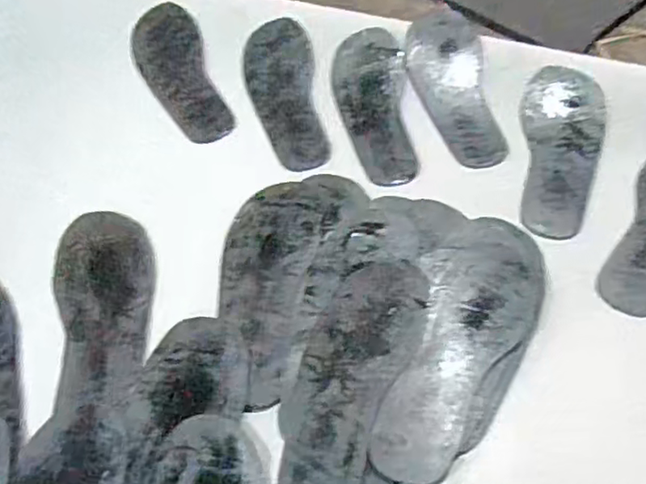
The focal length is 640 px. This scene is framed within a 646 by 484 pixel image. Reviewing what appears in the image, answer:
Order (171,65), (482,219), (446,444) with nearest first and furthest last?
(446,444)
(482,219)
(171,65)

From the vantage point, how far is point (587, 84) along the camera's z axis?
736 millimetres

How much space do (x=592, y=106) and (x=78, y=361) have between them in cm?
60.9

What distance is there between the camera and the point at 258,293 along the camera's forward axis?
616 mm

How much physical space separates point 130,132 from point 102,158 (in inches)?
1.84

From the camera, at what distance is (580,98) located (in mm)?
731

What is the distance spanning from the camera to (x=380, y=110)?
75.2cm

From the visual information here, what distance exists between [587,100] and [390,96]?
22.4 centimetres

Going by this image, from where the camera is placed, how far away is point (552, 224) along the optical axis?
657 mm

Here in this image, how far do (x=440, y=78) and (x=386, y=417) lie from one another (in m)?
0.424

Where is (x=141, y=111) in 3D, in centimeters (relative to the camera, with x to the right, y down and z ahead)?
(-22.6, -16.3, 80.0)

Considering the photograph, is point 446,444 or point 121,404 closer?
point 446,444

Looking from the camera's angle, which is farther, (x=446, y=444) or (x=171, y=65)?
(x=171, y=65)

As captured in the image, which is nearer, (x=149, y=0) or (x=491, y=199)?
(x=491, y=199)

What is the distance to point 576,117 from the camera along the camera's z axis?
0.723m

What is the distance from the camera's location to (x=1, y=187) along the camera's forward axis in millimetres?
784

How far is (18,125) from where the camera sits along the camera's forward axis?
81.4 centimetres

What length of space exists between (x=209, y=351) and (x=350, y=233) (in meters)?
0.184

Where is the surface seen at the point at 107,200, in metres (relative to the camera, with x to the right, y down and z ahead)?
(-0.254, -0.049, 0.759)

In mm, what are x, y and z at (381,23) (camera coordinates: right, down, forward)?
(73, -276, 807)

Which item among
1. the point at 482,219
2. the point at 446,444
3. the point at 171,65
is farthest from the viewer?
the point at 171,65

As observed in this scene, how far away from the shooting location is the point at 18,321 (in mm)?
632

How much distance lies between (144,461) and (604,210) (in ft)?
1.671
